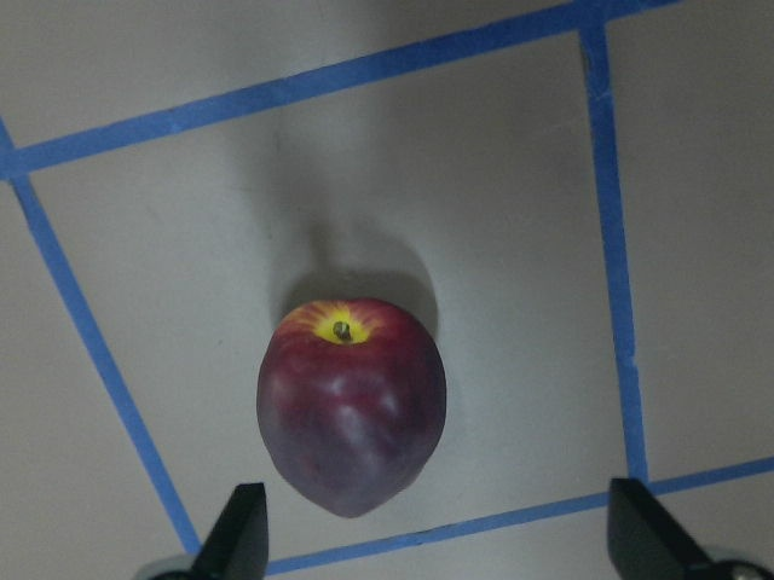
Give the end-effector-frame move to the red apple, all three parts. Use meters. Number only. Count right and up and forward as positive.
[-0.026, 0.022, 0.039]
